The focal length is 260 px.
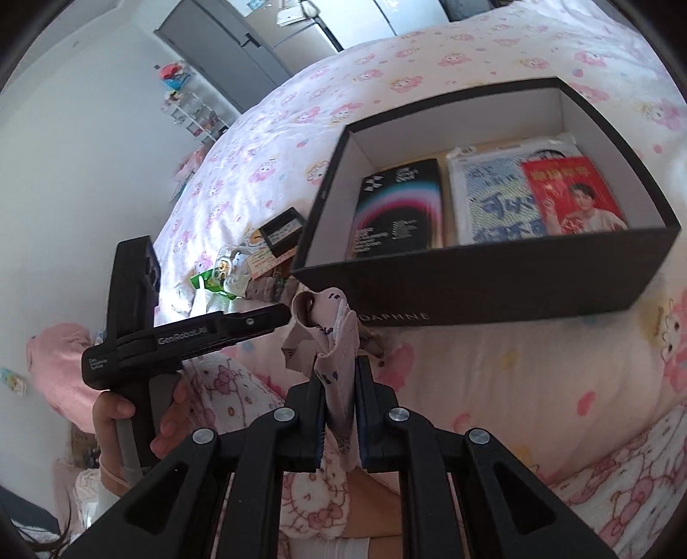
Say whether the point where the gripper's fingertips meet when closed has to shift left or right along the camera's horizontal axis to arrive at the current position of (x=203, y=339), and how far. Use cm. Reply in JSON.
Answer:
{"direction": "left", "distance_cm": 9.2}

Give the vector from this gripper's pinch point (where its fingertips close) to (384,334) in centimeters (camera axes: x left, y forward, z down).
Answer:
(-4.3, 13.4, 0.7)

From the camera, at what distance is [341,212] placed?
28.9 centimetres

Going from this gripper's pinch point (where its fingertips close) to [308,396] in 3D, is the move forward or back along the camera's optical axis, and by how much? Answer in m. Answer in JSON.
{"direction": "back", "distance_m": 0.043}

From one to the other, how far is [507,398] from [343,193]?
0.893 feet

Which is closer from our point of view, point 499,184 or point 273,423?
point 273,423

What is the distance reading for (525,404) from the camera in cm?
15.9

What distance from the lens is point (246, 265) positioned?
0.408m

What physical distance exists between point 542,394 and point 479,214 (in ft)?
0.565

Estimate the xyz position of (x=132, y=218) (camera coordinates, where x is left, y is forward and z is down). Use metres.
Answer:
(1.749, 1.654, -0.615)

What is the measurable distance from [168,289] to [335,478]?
59.2 centimetres

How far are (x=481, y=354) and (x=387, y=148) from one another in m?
0.292

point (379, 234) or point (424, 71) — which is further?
point (424, 71)

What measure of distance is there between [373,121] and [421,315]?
10.14 inches

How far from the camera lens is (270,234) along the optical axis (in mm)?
431

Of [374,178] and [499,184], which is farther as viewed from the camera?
[374,178]

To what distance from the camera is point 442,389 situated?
20.5 centimetres

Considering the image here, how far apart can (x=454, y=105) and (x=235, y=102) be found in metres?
3.084

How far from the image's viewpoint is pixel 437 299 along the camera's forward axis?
195 mm

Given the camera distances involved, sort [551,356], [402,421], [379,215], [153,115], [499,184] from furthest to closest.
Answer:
[153,115] → [379,215] → [499,184] → [551,356] → [402,421]

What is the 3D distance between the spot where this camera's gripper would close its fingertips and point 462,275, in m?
0.098

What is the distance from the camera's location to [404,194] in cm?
28.0

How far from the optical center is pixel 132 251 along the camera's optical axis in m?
0.159

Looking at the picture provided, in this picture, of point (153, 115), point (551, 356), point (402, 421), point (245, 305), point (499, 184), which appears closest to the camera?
point (402, 421)

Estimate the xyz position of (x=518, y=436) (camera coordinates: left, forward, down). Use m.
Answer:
(-0.145, 0.154, 0.117)

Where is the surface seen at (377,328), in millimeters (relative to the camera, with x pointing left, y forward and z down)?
(-38, 270, 38)

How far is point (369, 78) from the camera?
1.811ft
